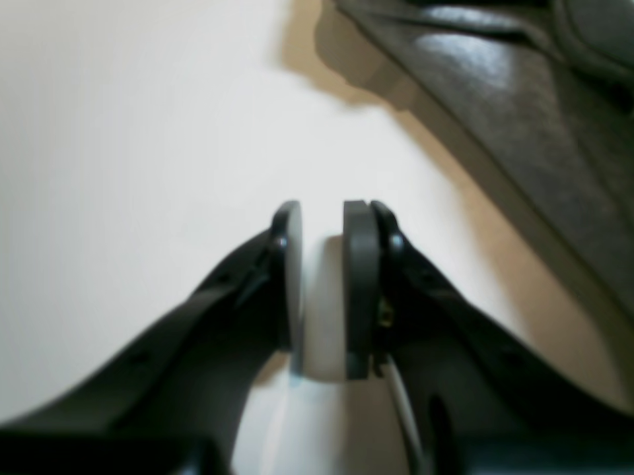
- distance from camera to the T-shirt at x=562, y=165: 108 mm
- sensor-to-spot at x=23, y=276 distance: 163 mm
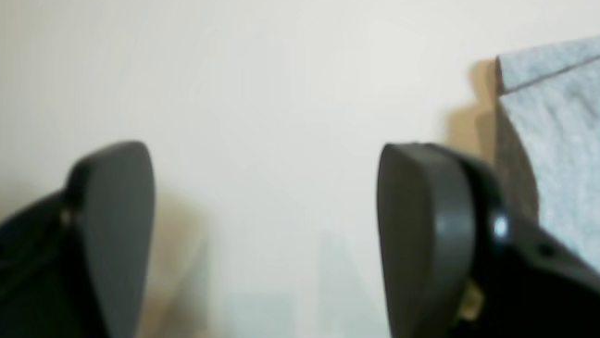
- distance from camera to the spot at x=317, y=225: 259 mm
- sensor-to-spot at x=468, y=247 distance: 81 mm
